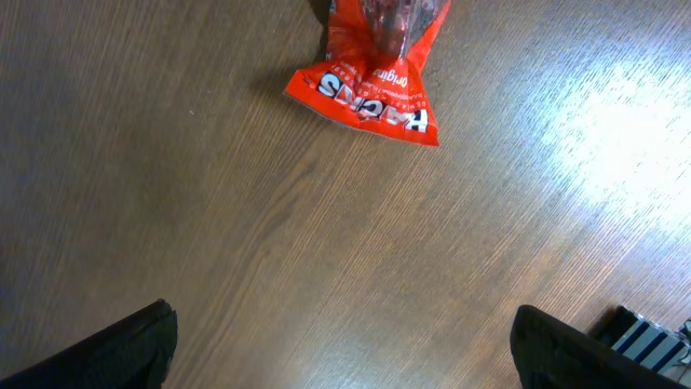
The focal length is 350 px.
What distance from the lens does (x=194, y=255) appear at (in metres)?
0.338

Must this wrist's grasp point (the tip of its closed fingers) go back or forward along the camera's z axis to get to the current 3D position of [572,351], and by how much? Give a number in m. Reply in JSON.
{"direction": "back", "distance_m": 0.025}

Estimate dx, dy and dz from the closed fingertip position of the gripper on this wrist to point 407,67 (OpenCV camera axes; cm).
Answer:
(4.6, -12.3, 15.0)

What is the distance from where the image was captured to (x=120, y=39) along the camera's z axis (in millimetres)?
287

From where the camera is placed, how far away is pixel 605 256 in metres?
0.316

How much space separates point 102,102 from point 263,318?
0.249 meters

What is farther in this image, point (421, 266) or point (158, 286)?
point (158, 286)

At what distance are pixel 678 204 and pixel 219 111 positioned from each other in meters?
0.403

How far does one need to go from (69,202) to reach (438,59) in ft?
1.180

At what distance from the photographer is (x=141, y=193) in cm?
32.4

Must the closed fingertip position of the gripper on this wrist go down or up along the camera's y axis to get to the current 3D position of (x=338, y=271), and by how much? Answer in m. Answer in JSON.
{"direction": "down", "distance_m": 0.040}

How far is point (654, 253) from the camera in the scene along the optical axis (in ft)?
1.027

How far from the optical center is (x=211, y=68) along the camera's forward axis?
0.950 ft

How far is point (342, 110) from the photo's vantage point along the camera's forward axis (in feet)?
0.827

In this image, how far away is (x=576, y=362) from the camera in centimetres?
6.9

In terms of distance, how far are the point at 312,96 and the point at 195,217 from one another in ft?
0.550

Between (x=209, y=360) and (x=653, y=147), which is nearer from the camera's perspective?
(x=653, y=147)

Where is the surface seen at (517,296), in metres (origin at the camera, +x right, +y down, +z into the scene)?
(0.167, 0.098, 0.332)

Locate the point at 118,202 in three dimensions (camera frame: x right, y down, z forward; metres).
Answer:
(-0.211, 0.009, 0.328)

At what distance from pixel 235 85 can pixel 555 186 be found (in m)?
0.286

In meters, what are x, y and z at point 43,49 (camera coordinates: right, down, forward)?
(-0.252, -0.122, 0.293)

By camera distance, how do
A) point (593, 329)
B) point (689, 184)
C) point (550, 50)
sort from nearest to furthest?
point (550, 50)
point (689, 184)
point (593, 329)

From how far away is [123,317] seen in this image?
1.192ft

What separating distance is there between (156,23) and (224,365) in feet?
1.105

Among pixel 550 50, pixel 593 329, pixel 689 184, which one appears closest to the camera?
pixel 550 50

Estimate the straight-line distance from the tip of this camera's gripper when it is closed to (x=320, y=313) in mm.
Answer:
269

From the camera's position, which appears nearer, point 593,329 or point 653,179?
point 653,179
